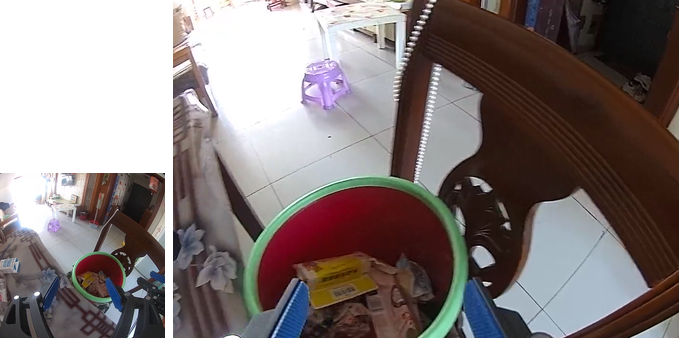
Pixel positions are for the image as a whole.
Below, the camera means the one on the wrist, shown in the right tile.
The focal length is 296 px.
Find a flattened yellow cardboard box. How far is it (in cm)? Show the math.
Pixel: (336, 278)
Edges: (334, 257), (342, 301)
Size in pixels = sqrt((342 - 334)^2 + (301 - 257)^2) = 45 px
Real size: about 6.5 cm
Depth = focal length * real size / size in pixels = 296 * 6.5 / 45 = 42.8 cm
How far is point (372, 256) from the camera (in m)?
0.467
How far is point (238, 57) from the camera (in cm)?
247.7
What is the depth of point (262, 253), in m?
0.325
